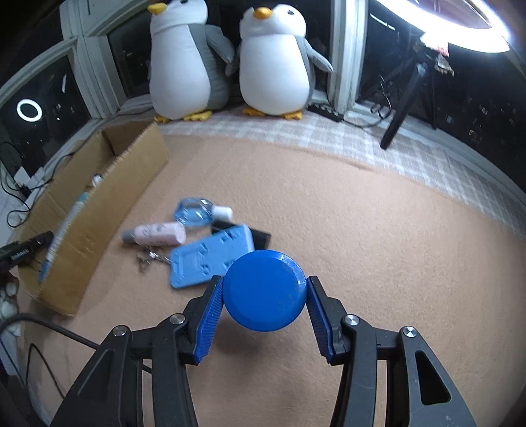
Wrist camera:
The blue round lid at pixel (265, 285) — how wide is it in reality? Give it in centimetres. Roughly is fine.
About 5 cm across.
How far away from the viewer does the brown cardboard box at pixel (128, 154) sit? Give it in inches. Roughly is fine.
7 in.
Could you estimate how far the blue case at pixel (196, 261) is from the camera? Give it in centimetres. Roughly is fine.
Roughly 16 cm from the viewpoint.
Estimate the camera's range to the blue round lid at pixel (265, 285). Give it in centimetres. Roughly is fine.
The camera is 11 cm from the blue round lid at pixel (265, 285).
